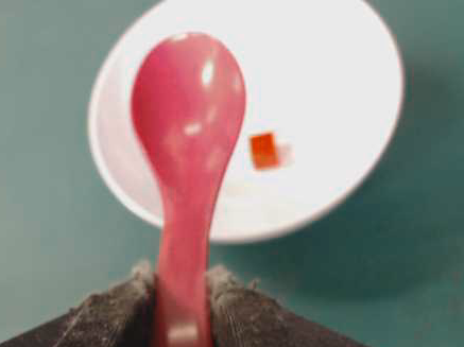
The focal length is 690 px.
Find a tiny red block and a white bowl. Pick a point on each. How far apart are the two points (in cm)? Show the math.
Tiny red block: at (264, 150), depth ≈ 37.5 cm
White bowl: at (331, 64), depth ≈ 36.6 cm
Gap in the image plane ≈ 5.6 cm
Depth gap = 37.5 - 36.6 = 0.9 cm
Distance = √(gap in the image plane² + depth gap²) = √(5.6² + 0.9²) = 5.7 cm
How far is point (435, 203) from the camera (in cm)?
36.5
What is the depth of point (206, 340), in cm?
15.2
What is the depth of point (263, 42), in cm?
38.8
